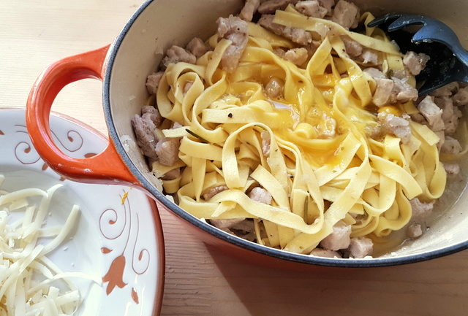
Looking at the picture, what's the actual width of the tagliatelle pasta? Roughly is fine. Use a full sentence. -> The estimated width of the tagliatelle pasta is 23cm.
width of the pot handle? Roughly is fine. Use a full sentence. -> A grasp on the pot handle requires a jaw opening of about 8cm.
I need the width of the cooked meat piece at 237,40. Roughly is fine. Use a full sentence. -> Side to side, the width of the cooked meat piece at 237,40 is about 2cm.
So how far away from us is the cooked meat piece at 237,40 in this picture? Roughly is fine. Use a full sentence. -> Looking through the camera, the cooked meat piece at 237,40 is about 55cm away.
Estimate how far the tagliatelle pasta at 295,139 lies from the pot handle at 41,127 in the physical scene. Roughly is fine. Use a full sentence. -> A string stretched from the pot handle at 41,127 to the tagliatelle pasta at 295,139 would measure 20cm.
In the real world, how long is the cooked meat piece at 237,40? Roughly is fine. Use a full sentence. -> End to end, the cooked meat piece at 237,40 spans about 4cm.
